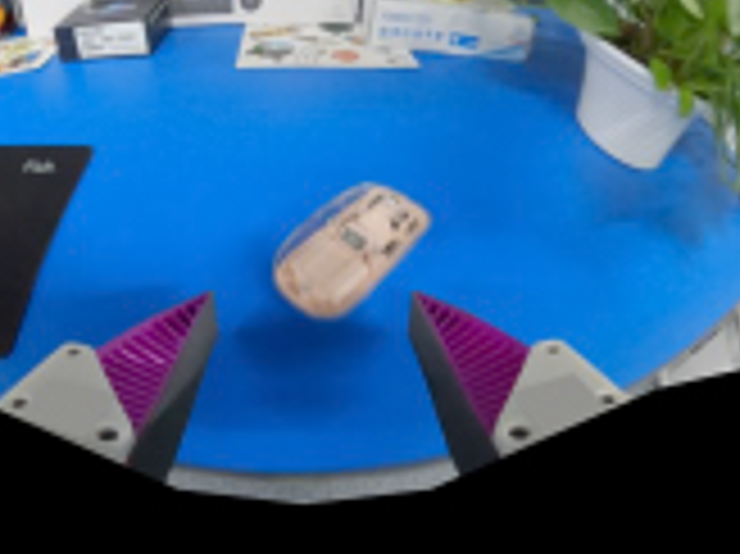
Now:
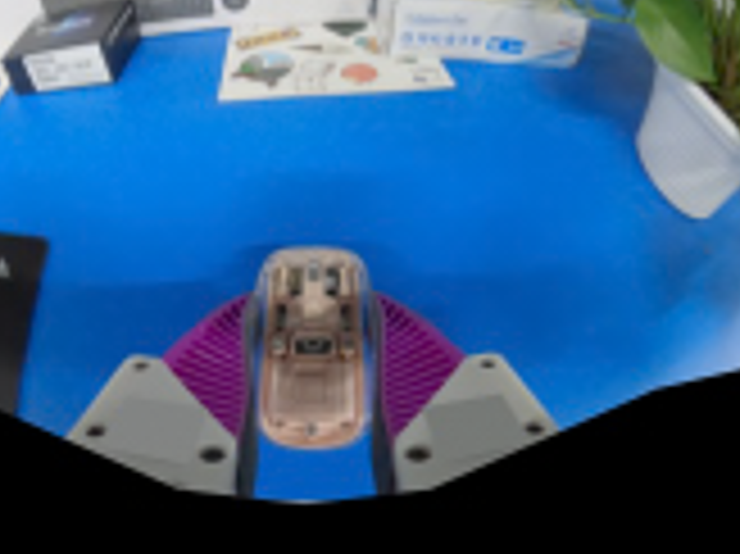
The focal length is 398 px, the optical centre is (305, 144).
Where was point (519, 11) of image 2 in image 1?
[474, 13]
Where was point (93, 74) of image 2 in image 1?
[132, 47]
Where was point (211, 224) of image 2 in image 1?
[229, 137]
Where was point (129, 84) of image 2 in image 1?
[161, 59]
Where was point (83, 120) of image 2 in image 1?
[124, 77]
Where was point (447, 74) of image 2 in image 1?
[415, 61]
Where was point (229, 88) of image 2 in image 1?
[244, 60]
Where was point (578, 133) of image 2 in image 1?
[521, 102]
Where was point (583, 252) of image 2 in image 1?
[520, 171]
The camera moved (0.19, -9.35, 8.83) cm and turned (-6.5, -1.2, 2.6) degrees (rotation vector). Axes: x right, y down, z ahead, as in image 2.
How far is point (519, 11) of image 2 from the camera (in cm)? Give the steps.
In image 1: (474, 13)
Lens distortion: too large to triangulate
Depth by eye ≈ 33.2 cm
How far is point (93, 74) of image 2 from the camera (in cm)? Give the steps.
In image 1: (132, 47)
Lens distortion: too large to triangulate
Depth by eye ≈ 35.8 cm
